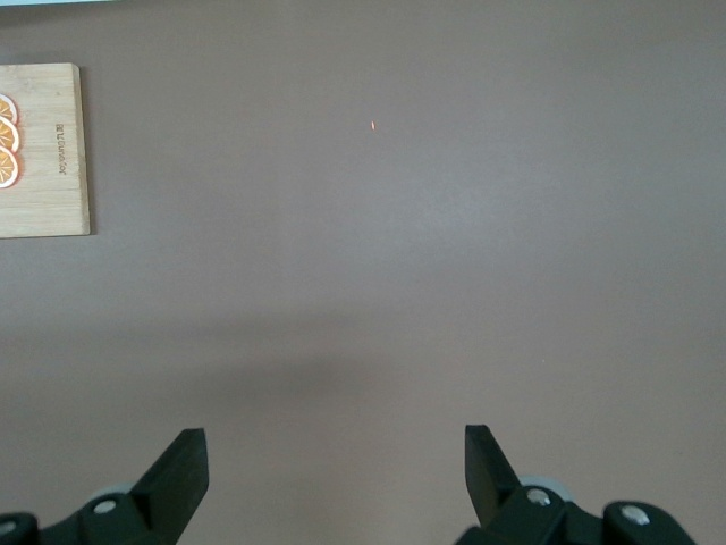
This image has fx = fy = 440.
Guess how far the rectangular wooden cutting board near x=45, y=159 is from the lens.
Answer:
Roughly 0.614 metres.
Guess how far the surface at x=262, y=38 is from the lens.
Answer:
Roughly 0.608 metres.
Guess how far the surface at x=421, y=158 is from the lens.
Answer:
Roughly 0.613 metres.
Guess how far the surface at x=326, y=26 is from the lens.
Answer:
Roughly 0.604 metres.
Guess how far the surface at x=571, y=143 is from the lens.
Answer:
Roughly 0.606 metres.
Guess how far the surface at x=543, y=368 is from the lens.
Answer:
Roughly 0.629 metres.
